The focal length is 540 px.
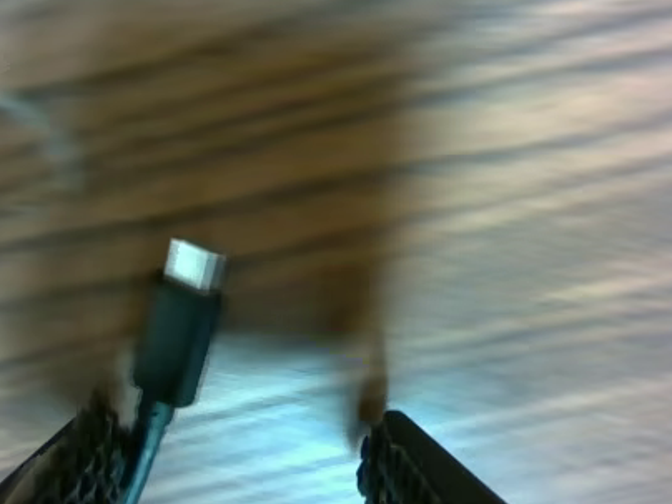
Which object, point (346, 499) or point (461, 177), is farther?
point (346, 499)

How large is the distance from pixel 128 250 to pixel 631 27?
83mm

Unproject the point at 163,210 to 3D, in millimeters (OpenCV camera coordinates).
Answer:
(-27, -7, 82)

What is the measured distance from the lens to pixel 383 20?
78 mm

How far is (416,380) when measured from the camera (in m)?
0.102

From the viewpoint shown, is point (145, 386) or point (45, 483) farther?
point (145, 386)

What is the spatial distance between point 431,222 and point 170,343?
4.7 cm

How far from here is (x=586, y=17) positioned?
8.3cm

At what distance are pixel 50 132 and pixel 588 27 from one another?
0.081 m

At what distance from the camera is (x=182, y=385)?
0.294 feet

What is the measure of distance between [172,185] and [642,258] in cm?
8.0

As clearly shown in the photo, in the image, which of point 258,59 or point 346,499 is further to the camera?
point 346,499

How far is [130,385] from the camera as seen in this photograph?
3.66 inches

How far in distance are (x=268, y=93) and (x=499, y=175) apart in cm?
3.9

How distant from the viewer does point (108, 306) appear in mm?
87

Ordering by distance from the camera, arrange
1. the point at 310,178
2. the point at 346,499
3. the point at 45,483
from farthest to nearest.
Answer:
1. the point at 346,499
2. the point at 310,178
3. the point at 45,483

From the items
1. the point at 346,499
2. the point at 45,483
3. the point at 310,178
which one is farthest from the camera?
the point at 346,499

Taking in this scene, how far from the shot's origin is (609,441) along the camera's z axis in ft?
0.375

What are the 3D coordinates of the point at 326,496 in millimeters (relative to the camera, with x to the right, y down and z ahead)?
(-2, 49, 109)

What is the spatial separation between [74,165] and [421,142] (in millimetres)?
54

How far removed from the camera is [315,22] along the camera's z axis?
7.6 centimetres

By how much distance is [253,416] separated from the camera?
0.326 feet

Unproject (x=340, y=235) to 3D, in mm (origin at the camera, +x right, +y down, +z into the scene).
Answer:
(0, -3, 89)
